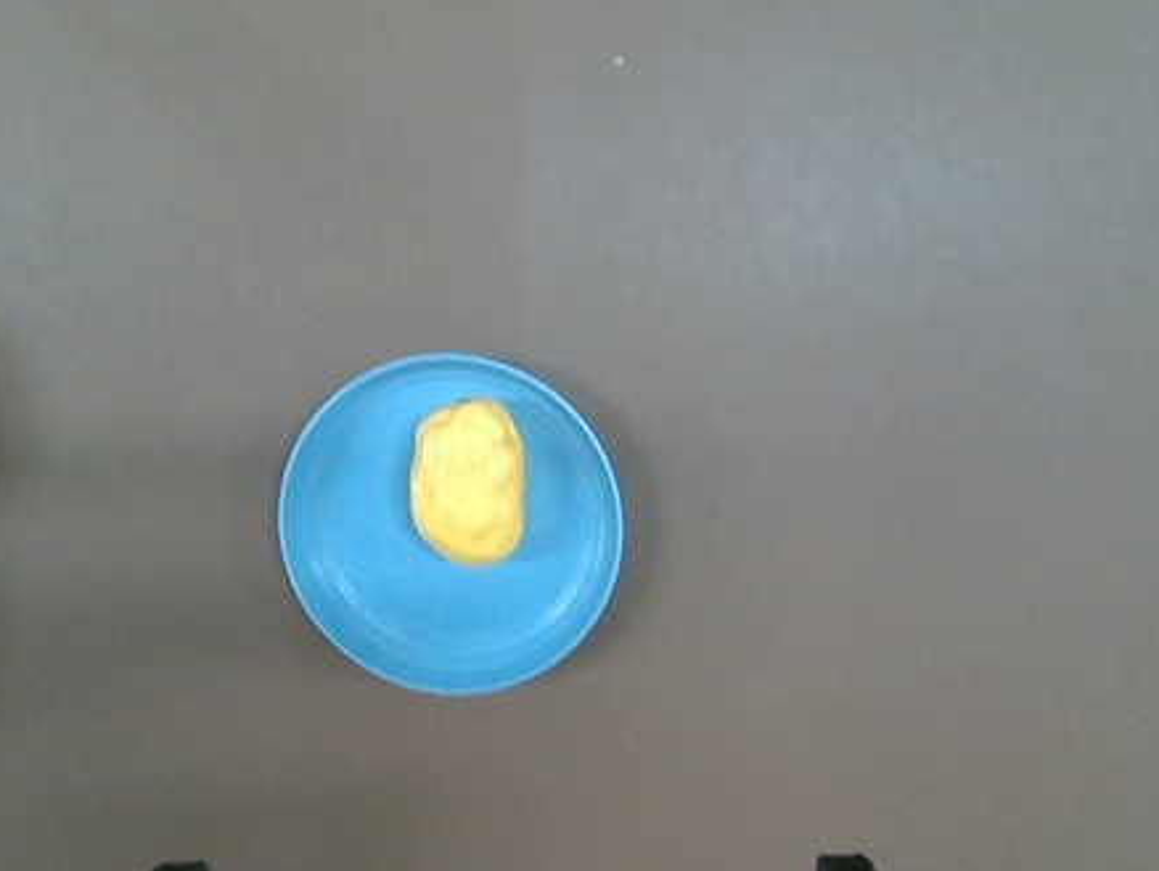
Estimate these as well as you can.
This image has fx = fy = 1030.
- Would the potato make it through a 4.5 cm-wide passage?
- no
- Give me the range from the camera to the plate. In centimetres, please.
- roughly 59.8 cm
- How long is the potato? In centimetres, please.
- roughly 8.9 cm
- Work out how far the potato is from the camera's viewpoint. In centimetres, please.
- roughly 54.3 cm
